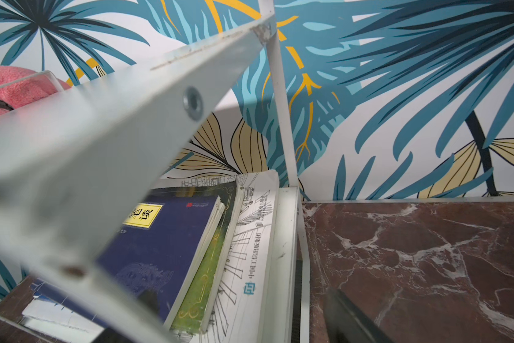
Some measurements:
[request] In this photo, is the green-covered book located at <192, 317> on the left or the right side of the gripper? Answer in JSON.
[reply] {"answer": "left"}
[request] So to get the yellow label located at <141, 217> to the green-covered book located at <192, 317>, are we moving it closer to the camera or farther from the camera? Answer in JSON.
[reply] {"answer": "closer"}
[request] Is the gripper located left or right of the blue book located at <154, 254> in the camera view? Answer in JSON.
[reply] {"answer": "right"}
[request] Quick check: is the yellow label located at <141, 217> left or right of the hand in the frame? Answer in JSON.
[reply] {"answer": "left"}
